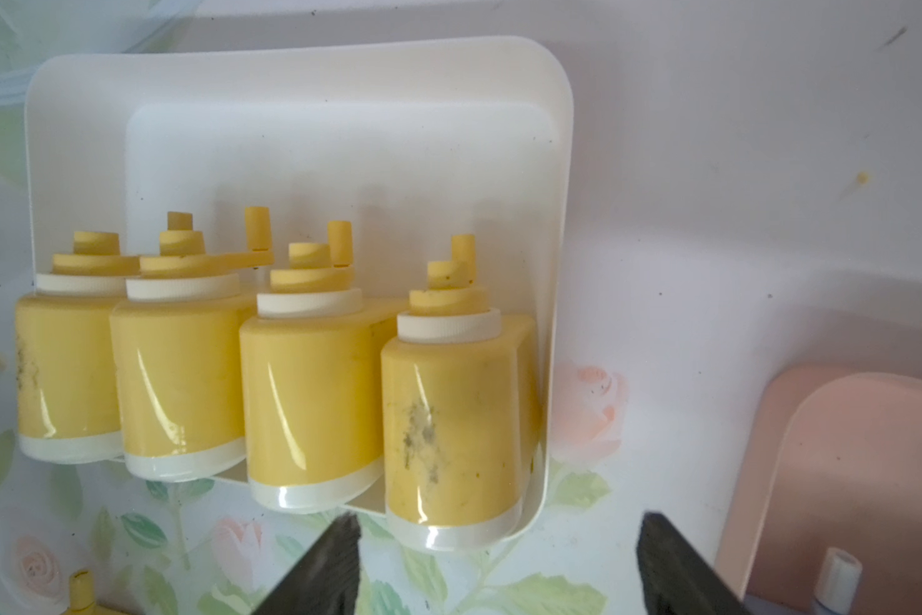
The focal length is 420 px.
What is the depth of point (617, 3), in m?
0.183
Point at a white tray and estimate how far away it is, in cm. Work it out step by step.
Location: (416, 139)
Opposite edges: (29, 188), (562, 230)
Apparent size = √((562 − 29)² + (230 − 188)²) = 535 px
Physical size ≈ 26.9 cm
Depth = focal length × physical size / apparent size = 420 × 26.9 / 535 = 21.1 cm
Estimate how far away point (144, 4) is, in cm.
23.6
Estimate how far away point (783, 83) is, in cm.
17.3
